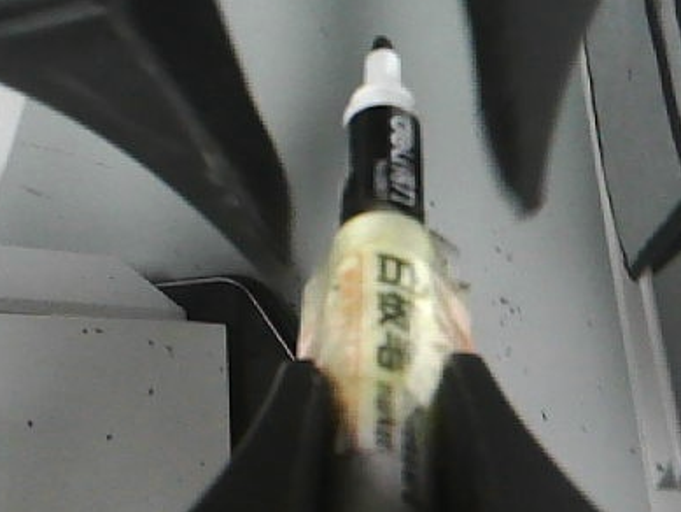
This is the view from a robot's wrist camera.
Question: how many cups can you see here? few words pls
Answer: None, no cups in view

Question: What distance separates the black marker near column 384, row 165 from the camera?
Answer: 141mm.

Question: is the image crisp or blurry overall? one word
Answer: Blurry

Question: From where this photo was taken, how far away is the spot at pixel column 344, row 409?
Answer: 108mm.

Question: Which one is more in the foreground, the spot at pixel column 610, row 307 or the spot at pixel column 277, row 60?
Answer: The spot at pixel column 610, row 307.

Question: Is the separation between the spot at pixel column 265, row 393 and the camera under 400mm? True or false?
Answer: False.

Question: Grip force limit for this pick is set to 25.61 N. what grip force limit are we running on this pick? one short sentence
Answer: The grip force limit is 25.61 N.

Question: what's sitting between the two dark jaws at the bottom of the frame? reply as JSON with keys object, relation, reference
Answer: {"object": "marker", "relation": "between", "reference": "dark gripper jaws"}

